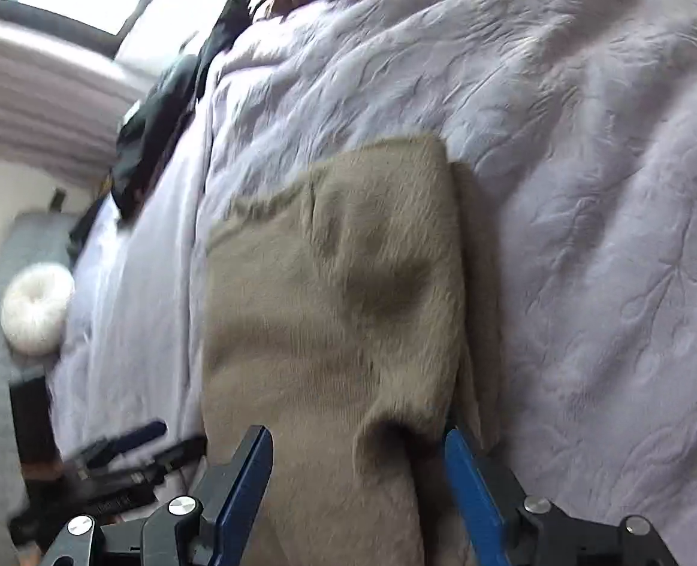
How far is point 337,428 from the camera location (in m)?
0.171

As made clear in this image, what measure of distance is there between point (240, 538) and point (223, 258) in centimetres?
24.3

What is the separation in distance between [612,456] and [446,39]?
0.881 feet

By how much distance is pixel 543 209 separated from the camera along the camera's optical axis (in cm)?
16.1

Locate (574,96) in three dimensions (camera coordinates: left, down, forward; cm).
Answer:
(-12.0, -10.8, 15.5)

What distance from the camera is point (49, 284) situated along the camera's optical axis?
1087 millimetres

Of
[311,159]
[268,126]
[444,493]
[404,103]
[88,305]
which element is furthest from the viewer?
[88,305]

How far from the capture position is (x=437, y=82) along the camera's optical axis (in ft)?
0.719

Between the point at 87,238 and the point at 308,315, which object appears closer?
the point at 308,315

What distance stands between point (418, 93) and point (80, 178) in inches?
86.99

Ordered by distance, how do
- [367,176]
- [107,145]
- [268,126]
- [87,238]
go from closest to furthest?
[367,176], [268,126], [87,238], [107,145]

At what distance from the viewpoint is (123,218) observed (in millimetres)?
772

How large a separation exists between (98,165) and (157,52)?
0.727m

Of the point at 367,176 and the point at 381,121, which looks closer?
the point at 367,176

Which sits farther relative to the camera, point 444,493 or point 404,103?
point 404,103

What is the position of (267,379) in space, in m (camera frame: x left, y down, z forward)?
(0.049, 0.057, 0.211)

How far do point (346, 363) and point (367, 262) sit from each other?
0.170 ft

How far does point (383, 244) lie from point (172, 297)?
350 millimetres

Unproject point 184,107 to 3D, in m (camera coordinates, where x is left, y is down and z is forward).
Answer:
(0.341, -0.381, 0.658)

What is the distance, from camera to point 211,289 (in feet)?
0.909

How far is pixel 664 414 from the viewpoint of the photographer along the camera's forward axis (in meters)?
0.095

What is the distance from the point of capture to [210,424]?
9.19 inches

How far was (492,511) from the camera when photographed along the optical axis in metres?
0.067
